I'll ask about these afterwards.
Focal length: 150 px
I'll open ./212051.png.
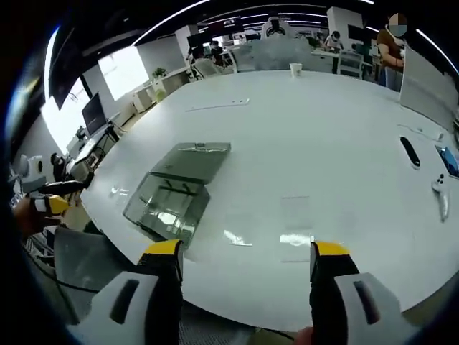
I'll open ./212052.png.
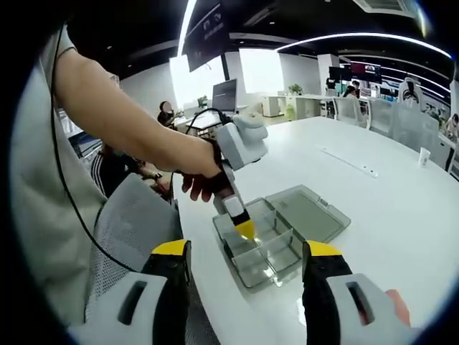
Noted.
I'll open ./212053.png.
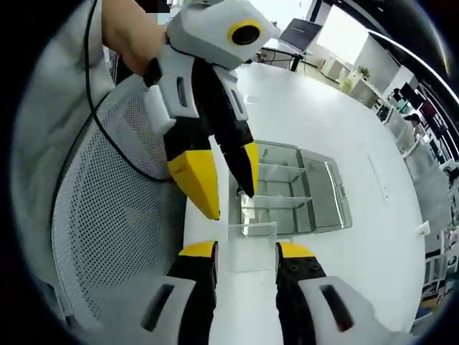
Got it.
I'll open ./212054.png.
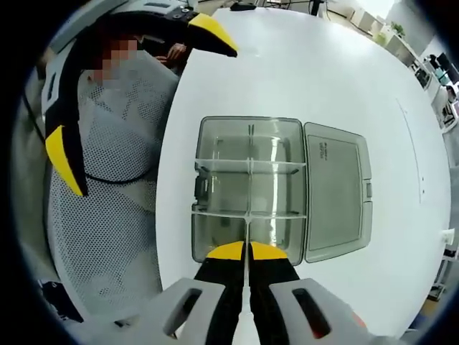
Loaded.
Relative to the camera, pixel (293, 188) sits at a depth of 0.183 meters.
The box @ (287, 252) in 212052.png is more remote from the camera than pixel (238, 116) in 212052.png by 0.043 meters.
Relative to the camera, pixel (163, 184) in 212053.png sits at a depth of 0.236 meters.
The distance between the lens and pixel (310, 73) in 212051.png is 0.724 meters.
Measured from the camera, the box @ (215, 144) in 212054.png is 0.203 meters away.
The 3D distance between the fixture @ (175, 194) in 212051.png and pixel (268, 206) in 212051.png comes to 0.193 meters.
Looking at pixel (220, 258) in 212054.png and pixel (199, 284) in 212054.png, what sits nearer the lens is pixel (199, 284) in 212054.png.
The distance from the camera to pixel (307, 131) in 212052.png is 0.791 meters.
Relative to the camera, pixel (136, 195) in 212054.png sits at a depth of 0.199 meters.
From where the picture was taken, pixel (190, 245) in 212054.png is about 0.183 meters away.
